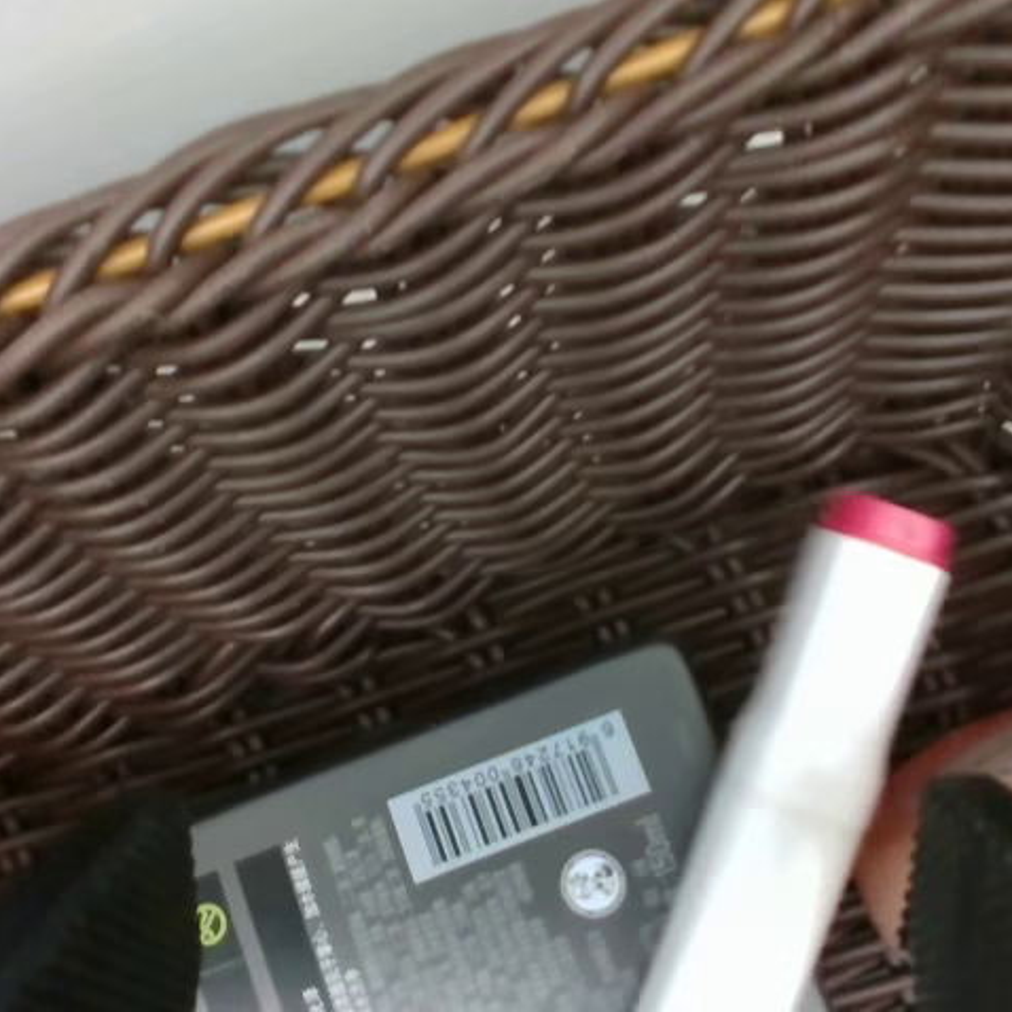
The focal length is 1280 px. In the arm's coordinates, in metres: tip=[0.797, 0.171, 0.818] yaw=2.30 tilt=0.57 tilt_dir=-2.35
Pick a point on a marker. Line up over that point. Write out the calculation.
Marker: at (790, 782)
Where the gripper would land: (553, 800)
Error right in the image ≈ 0.028 m
Error up in the image ≈ 0.003 m
Image right, in the arm's axes = (cos(yaw), sin(yaw)) = (cos(2.30), sin(2.30)) = (-0.666, 0.746)
Image up, in the arm's axes = (-sin(yaw), cos(yaw)) = (-0.746, -0.666)
Move = error right × image right + error up × image up = 0.028 × (-0.666, 0.746) + 0.003 × (-0.746, -0.666) = (-0.021, 0.019) m
Goal = tip + move = (0.797, 0.171) + (-0.021, 0.019) = (0.776, 0.190) m
Length of the move = √((-0.021)² + 0.019²) = 0.028 m
Lined up already (within 0.02 m)? 0.028 ≥ 0.02, so no
